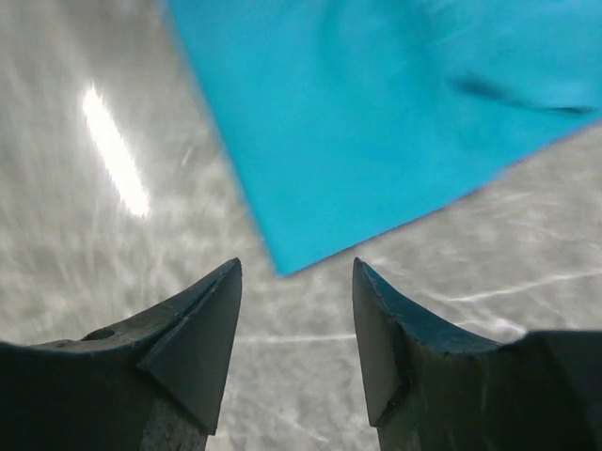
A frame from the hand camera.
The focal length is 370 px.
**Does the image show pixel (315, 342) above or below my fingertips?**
Below

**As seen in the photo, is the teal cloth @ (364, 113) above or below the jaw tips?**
Above

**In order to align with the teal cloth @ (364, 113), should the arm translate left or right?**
Right

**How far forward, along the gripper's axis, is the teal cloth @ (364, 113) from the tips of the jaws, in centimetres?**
Approx. 16.2 cm

